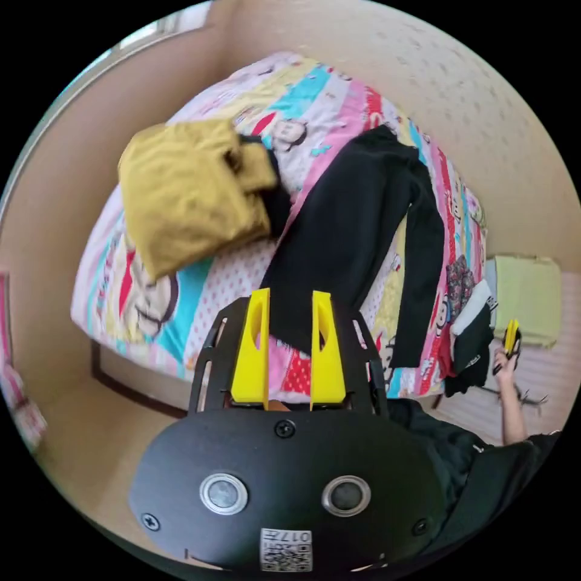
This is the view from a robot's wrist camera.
1. Find the depth of the point at (238, 152). In cm, please.
28.3
2. The point at (376, 218) — depth, in cm?
52.6
3. Tell me which of the point at (391, 194) and the point at (162, 336) sits nearer to the lens.
point at (162, 336)
4. what depth is the point at (420, 241) at
In cm, please.
64.1
